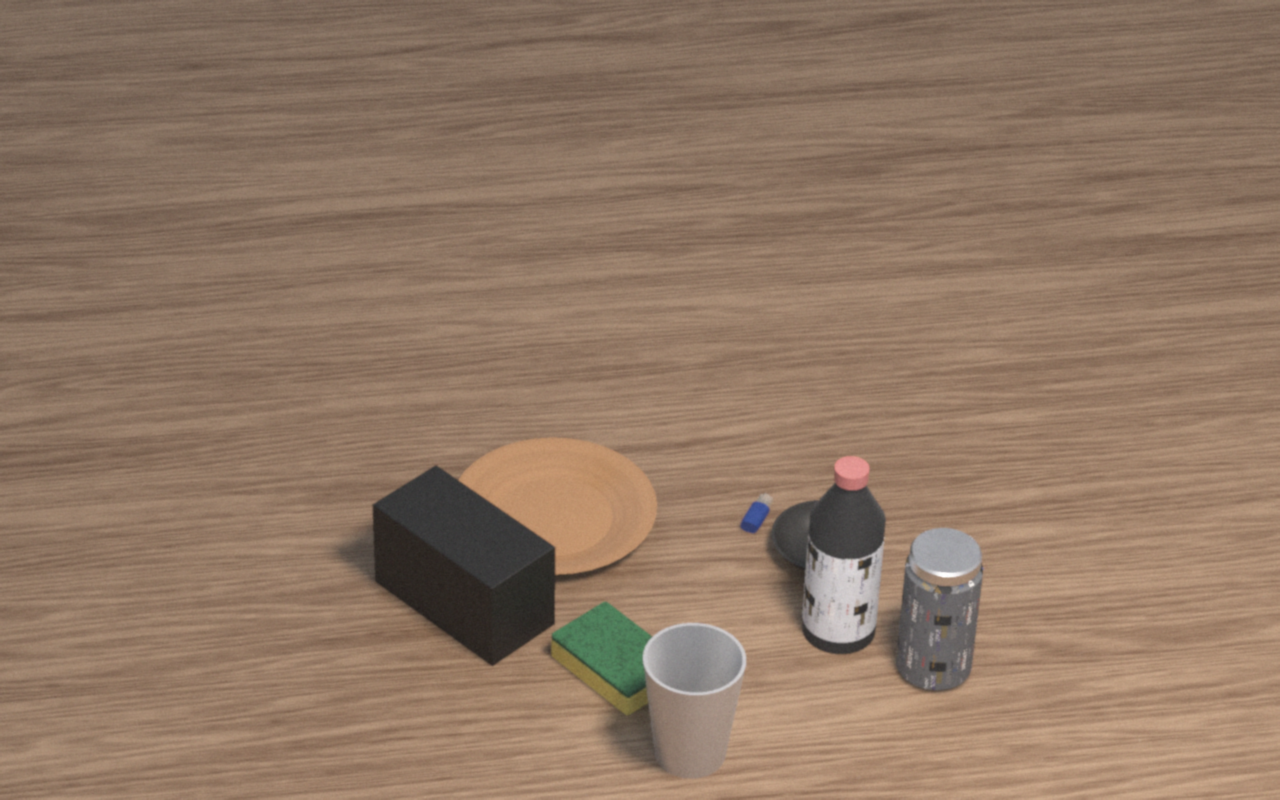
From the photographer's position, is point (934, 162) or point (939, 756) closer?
point (939, 756)

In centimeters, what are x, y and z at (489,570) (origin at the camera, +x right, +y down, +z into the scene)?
(-13.2, 14.9, 293.5)

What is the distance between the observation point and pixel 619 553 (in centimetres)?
307.2

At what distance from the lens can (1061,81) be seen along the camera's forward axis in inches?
146.12

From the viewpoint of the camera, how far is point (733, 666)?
2858 mm

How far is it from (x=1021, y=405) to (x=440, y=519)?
24.87 inches

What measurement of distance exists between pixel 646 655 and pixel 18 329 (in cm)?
85.0

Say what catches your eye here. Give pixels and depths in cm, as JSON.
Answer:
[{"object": "cup", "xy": [692, 696], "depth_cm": 279.8}, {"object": "plate", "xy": [569, 497], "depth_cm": 315.1}]

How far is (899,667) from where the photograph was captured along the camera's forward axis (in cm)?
297.4

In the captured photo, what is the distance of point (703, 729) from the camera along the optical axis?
283.1cm

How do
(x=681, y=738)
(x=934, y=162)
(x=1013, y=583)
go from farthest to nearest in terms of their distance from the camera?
1. (x=934, y=162)
2. (x=1013, y=583)
3. (x=681, y=738)

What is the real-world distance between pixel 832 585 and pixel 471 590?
31.8 cm

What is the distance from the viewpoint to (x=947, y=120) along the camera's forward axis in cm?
364.8

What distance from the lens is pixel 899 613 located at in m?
3.044

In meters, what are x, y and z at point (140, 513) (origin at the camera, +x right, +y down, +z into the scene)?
(-0.466, 0.106, 3.126)

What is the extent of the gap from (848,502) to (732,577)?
0.208 meters

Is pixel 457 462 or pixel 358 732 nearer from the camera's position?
pixel 358 732

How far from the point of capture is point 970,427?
3.249m
